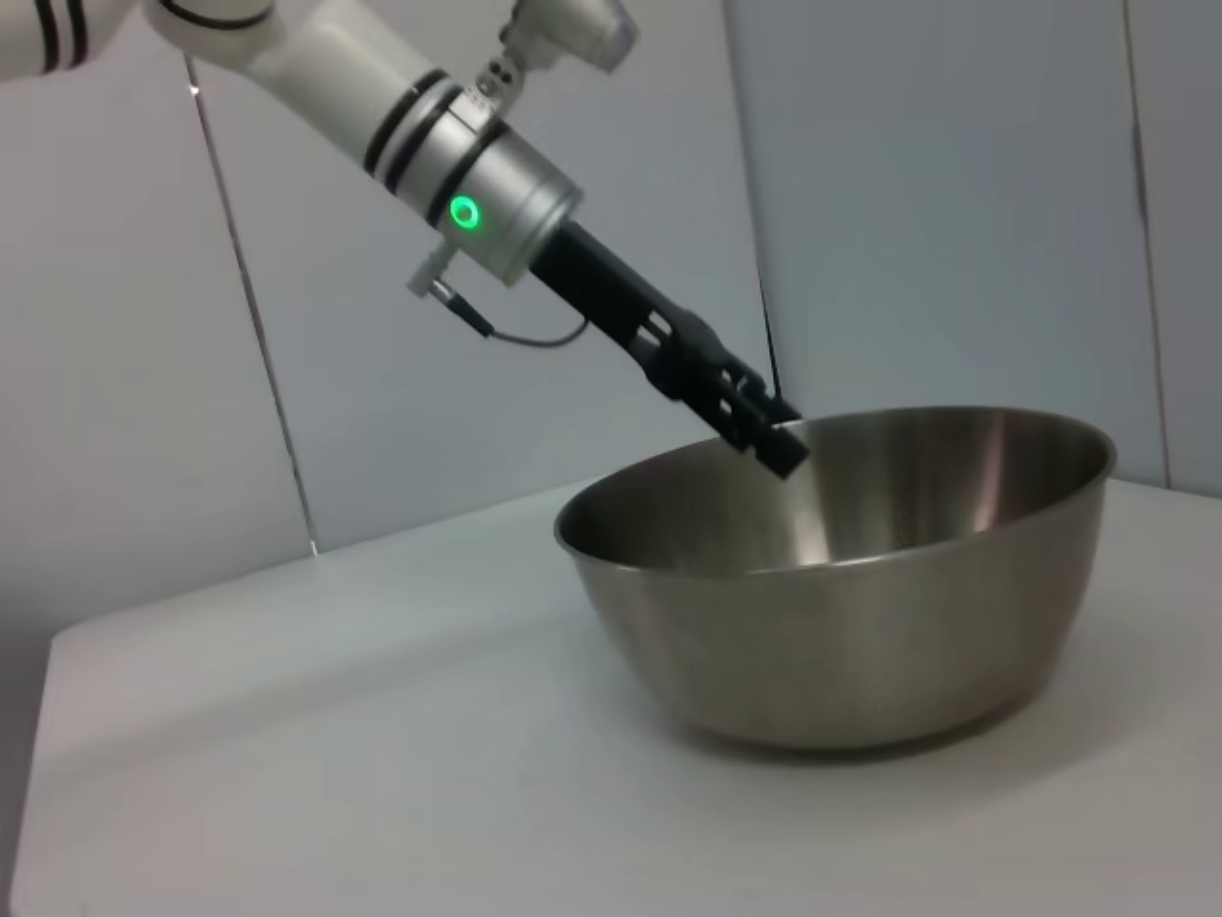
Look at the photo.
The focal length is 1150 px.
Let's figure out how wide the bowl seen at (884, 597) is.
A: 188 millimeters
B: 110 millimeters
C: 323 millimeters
A
